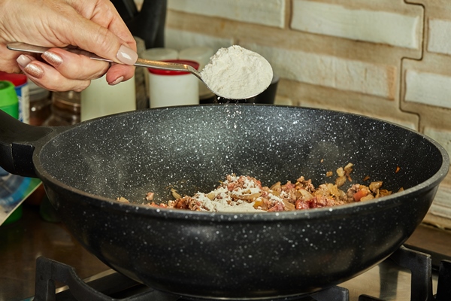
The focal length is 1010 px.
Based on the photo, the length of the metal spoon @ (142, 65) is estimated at 0.17 m.
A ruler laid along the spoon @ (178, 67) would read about 0.18 m.
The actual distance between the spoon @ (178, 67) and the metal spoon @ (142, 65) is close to 0.03 m.
